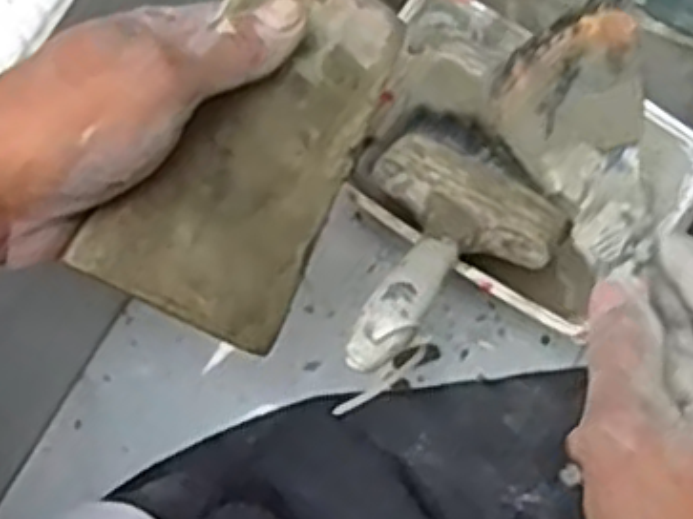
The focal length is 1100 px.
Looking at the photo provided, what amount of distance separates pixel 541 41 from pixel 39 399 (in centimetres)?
31.9

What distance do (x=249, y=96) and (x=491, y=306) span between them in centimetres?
24.6

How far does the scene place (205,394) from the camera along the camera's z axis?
23.79 inches

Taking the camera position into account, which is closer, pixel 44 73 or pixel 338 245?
pixel 44 73

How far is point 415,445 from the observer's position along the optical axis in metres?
0.481

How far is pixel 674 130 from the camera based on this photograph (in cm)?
53.3

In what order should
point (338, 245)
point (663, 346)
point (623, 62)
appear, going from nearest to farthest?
point (663, 346), point (623, 62), point (338, 245)

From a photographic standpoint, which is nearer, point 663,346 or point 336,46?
point 663,346

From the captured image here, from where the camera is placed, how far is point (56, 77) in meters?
0.347

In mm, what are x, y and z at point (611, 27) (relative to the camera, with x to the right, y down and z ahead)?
(103, -90, 419)

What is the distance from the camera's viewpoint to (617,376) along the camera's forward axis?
323mm

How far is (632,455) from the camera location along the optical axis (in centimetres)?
30.4

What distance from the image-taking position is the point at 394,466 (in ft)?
1.531

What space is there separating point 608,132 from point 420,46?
20.2 centimetres

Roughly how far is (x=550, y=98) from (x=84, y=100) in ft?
0.608

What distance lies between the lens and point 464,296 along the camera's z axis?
0.600 m

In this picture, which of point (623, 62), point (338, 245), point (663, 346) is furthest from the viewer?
point (338, 245)

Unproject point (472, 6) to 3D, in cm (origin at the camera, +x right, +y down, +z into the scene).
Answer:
(6.5, -13.0, 56.0)

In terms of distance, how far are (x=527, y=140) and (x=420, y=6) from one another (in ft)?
0.518

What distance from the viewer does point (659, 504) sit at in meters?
0.295

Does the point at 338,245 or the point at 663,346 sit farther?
the point at 338,245

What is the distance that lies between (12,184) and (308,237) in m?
0.117

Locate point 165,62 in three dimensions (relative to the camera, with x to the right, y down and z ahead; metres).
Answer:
(-0.055, -0.061, 0.344)
